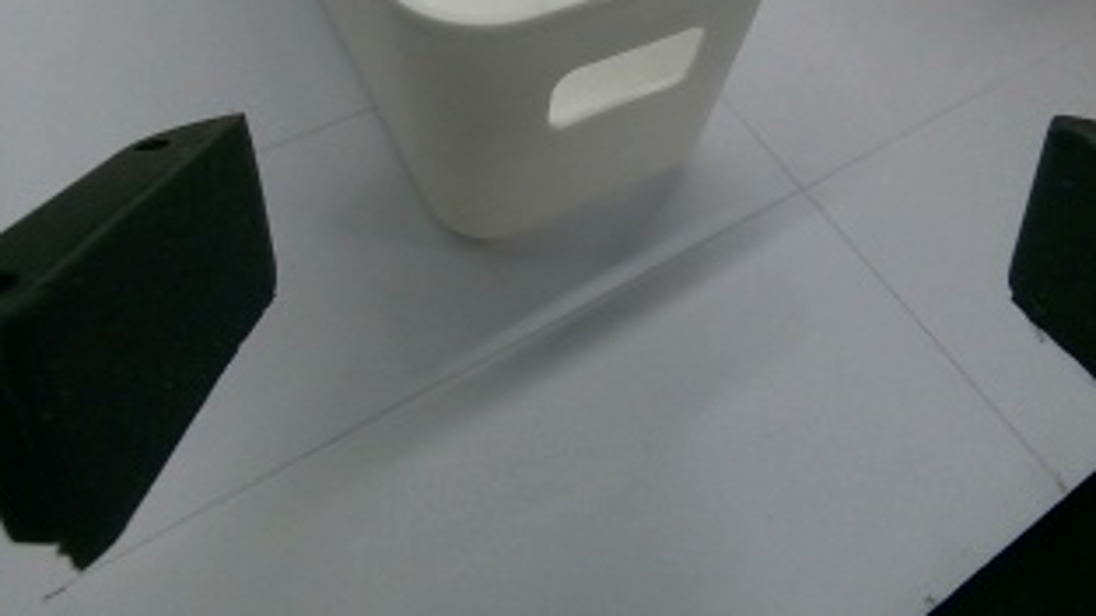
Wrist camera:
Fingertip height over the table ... 11 cm
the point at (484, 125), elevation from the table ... 6 cm
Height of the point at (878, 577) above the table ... 0 cm
